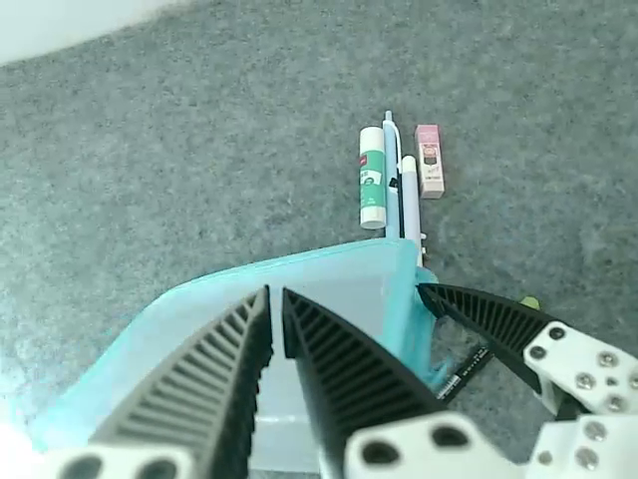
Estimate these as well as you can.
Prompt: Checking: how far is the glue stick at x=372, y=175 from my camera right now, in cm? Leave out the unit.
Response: 36.2

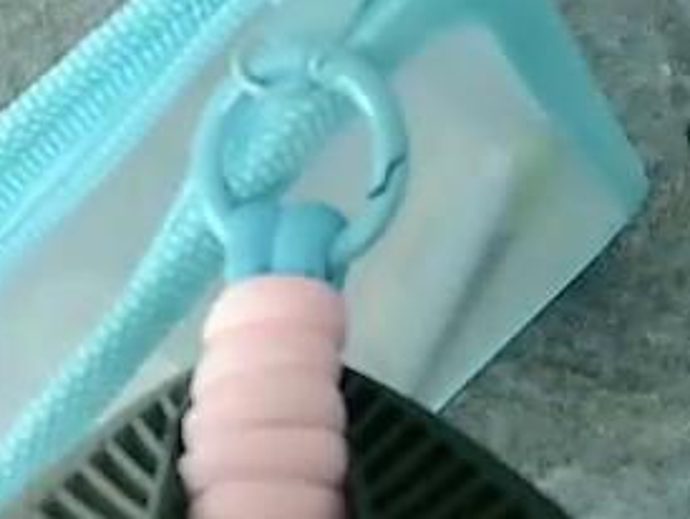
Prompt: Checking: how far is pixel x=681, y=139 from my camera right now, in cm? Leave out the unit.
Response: 30.6

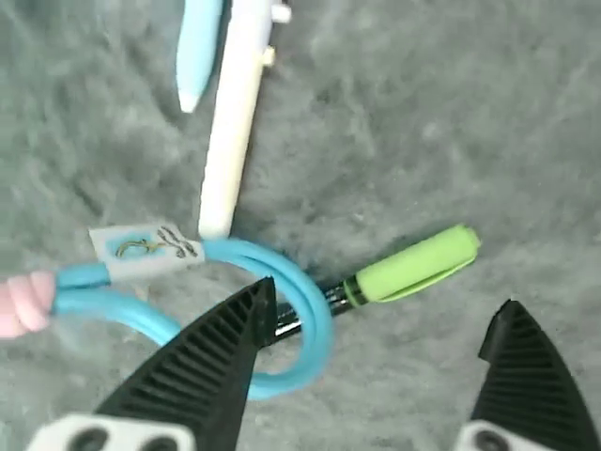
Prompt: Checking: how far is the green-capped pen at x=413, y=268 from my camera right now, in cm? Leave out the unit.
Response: 14.4

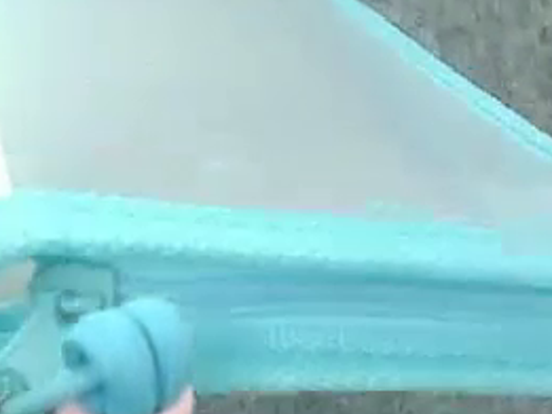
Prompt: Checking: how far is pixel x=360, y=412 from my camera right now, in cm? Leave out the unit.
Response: 31.9

